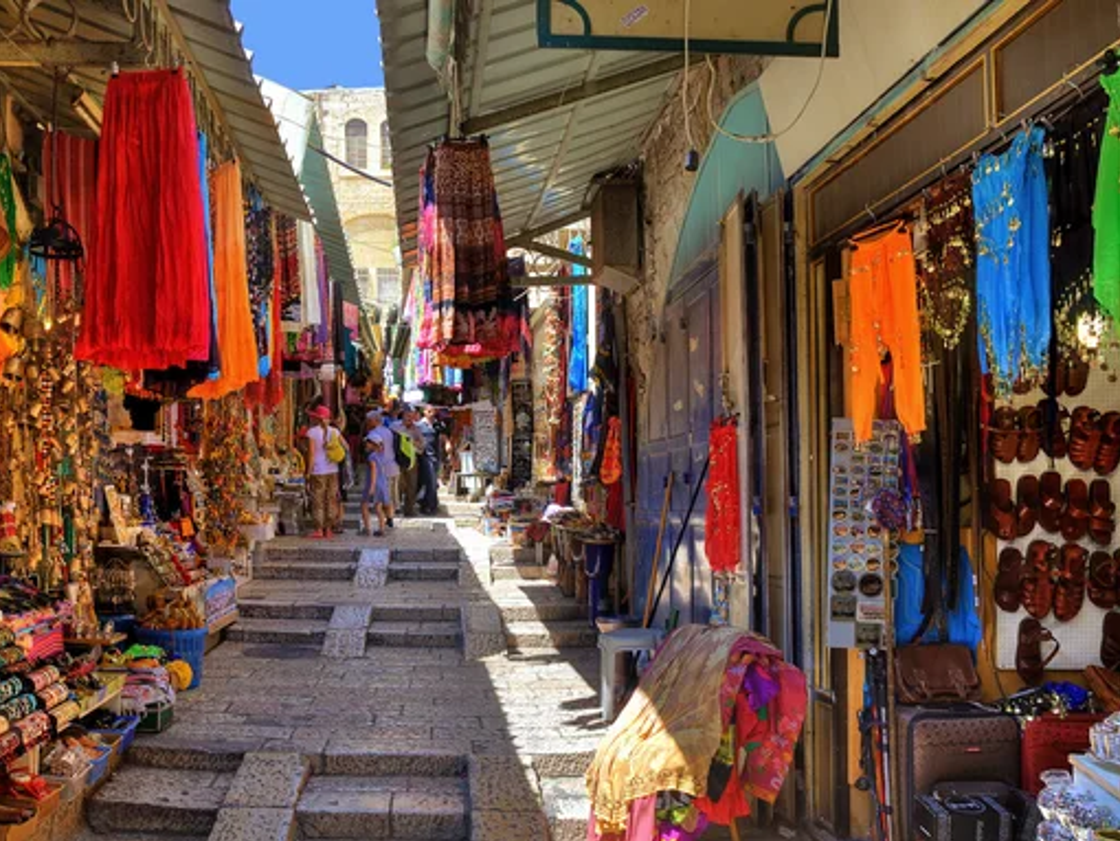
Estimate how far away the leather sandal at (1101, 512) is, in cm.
459.8
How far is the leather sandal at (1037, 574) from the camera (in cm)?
452.7
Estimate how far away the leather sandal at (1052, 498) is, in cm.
459.0
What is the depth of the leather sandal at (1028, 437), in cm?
458.6
